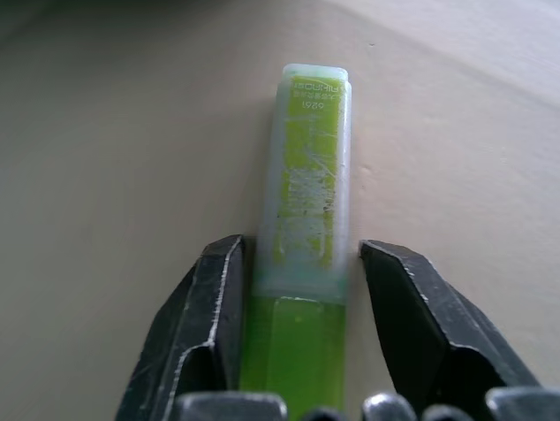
[INFO] depth reading for the highlighter seen at (304, 228) (centimetres): 9.1
[INFO] range to the point at (251, 85) (centimetres): 12.9
[INFO] lens-to-point at (289, 362) distance (centimetres): 8.0
[INFO] less depth (the point at (317, 188) vs the point at (465, 145)): point at (317, 188)
[INFO] depth reading for the point at (332, 99) (centimetres): 10.4
